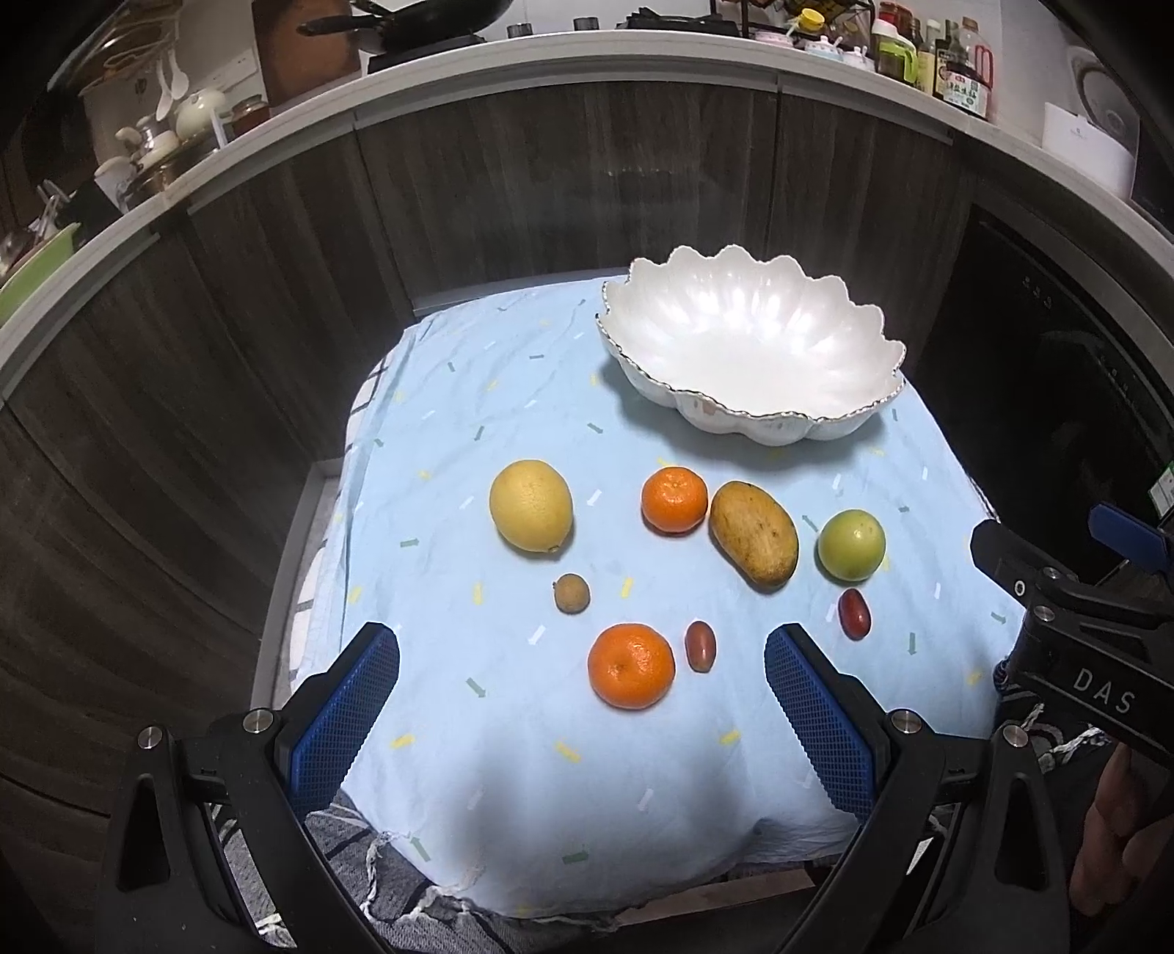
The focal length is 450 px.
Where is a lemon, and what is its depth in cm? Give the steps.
Position in the image: (532, 508)
Endpoints: (531, 460), (531, 551)
Span in pixels = 551 - 460 = 91 px
Real span ~ 5.8 cm
Distance = focal length * real span / span in pixels = 450 * 5.8 / 91 = 28.7 cm
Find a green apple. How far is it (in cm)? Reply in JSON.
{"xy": [850, 548], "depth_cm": 24.7}
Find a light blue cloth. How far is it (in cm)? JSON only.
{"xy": [536, 800], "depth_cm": 20.6}
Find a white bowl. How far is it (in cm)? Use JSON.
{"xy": [768, 352], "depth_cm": 41.1}
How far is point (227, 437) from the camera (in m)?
0.632
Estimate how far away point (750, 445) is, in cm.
34.6
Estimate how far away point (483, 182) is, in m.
0.507
